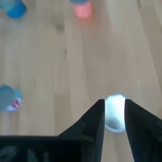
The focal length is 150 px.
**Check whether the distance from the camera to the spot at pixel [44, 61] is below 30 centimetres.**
No.

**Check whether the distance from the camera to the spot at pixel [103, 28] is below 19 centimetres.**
No.

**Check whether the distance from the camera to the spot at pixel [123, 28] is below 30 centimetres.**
No.

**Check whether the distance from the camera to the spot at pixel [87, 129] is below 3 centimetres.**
No.

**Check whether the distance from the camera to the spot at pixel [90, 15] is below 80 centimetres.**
Yes.

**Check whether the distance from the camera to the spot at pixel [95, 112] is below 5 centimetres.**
No.

